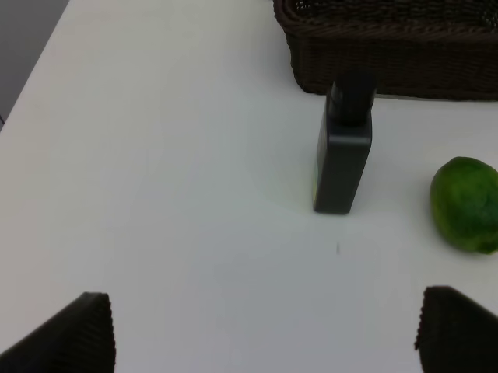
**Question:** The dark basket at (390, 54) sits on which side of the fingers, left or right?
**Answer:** Right for the dark basket at (390, 54).

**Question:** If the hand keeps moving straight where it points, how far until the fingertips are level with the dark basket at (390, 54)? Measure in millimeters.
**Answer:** 375 millimeters from the fingertips.

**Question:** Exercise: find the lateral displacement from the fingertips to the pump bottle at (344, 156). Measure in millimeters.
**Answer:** 68 millimeters to the right, roughly.

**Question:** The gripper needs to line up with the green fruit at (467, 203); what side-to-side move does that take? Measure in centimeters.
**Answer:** 17.0 centimeters to the right, approximately.

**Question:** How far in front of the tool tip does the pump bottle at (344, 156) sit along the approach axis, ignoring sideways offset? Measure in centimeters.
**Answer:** About 23.7 centimeters.

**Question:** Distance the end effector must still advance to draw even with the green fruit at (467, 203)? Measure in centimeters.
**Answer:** 24.3 centimeters along the approach axis.

